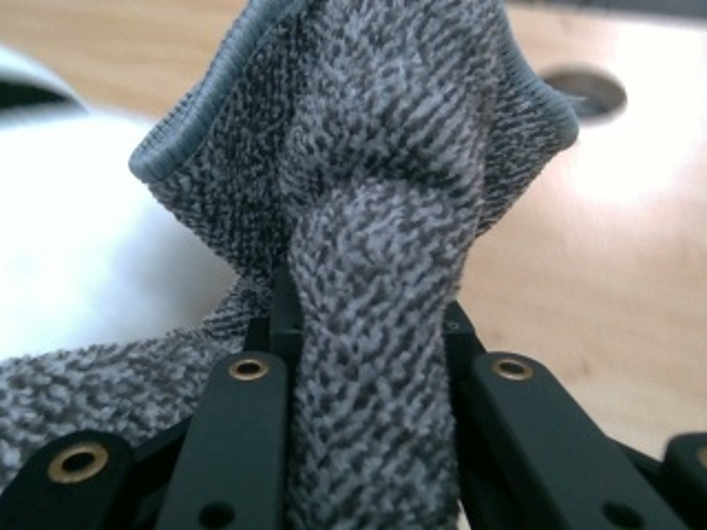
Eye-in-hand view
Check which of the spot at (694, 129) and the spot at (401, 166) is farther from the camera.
the spot at (694, 129)
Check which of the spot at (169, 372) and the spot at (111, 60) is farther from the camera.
the spot at (111, 60)
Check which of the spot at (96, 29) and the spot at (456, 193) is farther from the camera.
the spot at (96, 29)
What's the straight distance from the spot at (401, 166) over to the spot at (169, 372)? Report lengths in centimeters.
5.6 cm
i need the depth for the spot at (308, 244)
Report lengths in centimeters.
7.7 cm
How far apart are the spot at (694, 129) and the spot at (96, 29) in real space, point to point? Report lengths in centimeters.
41.5 cm
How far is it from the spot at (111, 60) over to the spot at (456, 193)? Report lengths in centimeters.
35.9 cm
